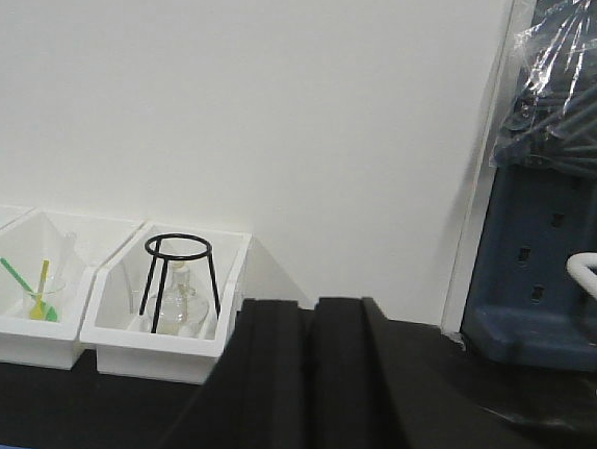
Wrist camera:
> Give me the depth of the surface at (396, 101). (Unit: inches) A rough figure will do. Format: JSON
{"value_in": 28}
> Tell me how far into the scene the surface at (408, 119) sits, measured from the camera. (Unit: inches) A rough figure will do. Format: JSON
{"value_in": 29}
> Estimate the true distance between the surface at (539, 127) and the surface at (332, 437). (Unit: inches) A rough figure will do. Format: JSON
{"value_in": 25}
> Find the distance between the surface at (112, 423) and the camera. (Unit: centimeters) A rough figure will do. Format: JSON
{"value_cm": 53}
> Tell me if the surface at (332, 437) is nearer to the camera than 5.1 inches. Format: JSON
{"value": true}
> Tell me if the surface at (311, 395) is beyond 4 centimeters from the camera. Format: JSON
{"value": true}
